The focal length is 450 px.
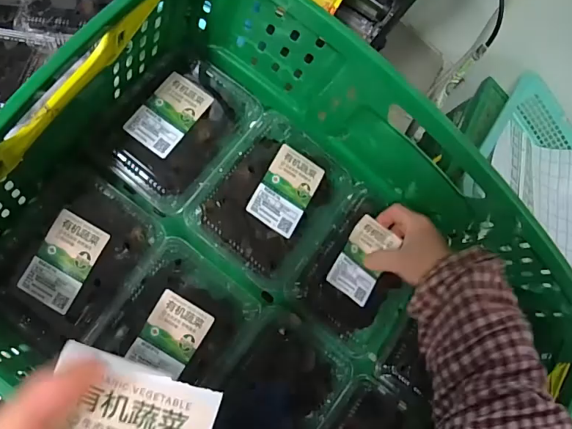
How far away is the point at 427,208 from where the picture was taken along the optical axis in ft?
1.713

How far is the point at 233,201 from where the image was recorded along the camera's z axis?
1.594ft

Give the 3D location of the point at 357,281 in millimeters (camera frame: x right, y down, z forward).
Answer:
(81, 73, 496)

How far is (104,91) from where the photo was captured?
1.492 feet

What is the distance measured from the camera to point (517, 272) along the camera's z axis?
0.510 metres

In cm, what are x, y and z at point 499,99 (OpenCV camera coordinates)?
(42.2, -22.2, 78.2)

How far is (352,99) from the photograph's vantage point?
0.444 m

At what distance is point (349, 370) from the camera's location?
49.1 cm

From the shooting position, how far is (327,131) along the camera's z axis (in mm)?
521

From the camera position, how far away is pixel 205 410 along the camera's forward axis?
0.472ft

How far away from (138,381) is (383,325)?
18.11 inches

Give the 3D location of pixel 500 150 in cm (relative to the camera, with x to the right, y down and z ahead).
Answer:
(35.4, -10.7, 66.9)

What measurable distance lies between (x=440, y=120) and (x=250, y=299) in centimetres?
26.3

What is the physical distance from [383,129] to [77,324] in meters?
0.366

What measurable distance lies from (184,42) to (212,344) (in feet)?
1.151

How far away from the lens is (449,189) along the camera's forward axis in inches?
18.35
